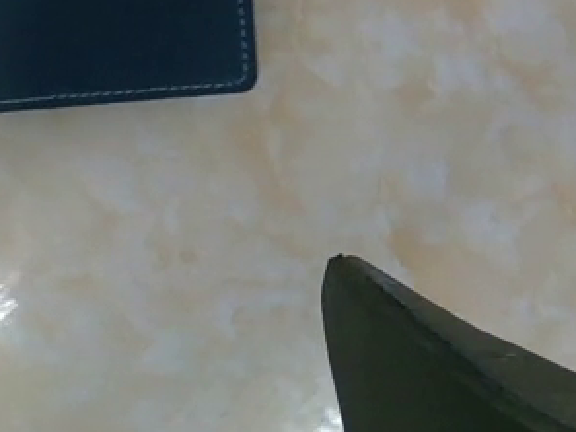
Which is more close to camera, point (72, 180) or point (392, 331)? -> point (392, 331)
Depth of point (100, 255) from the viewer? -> 242 mm
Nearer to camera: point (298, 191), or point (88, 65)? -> point (88, 65)
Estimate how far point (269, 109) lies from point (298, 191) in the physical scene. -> 25 mm
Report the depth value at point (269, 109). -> 246 mm
